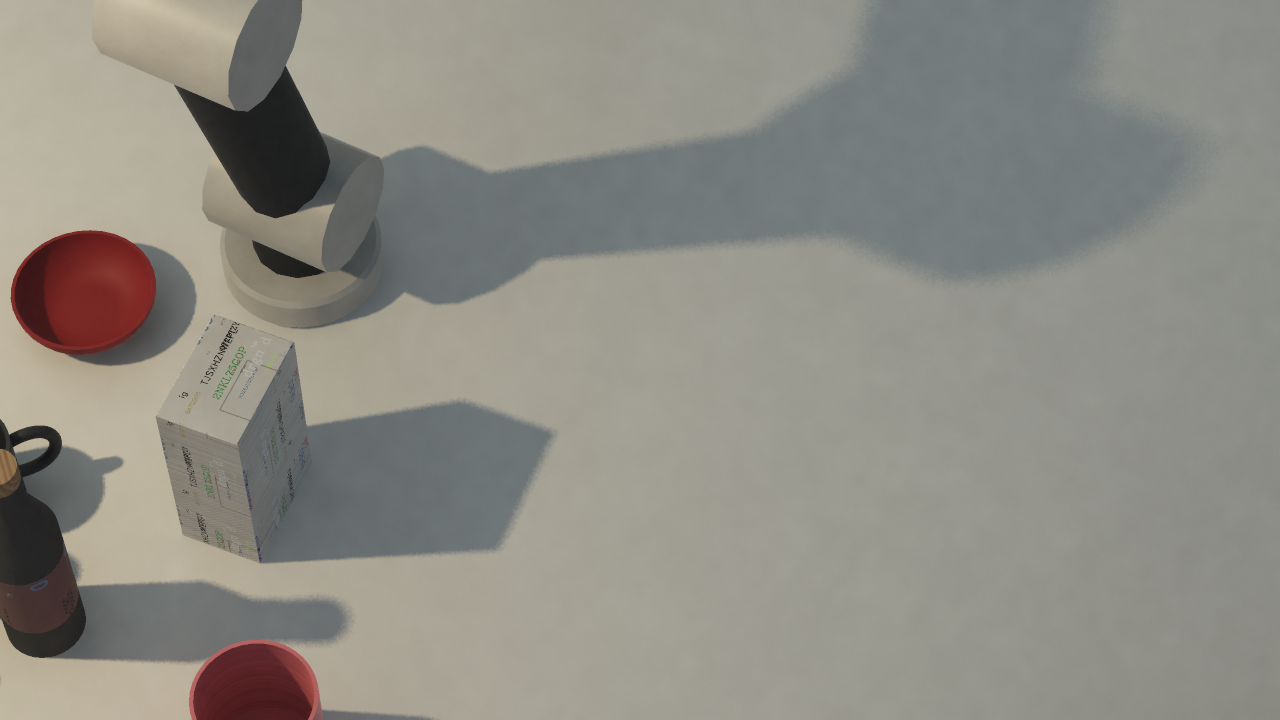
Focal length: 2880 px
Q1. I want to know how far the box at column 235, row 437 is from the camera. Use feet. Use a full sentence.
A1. Measured from the camera, the box at column 235, row 437 is 6.8 ft away.

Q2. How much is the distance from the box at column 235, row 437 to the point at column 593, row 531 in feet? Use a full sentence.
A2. The actual distance between the box at column 235, row 437 and the point at column 593, row 531 is close to 1.0 ft.

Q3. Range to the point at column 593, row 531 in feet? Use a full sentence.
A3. Along the camera's viewing axis, the point at column 593, row 531 is 7.3 ft out.

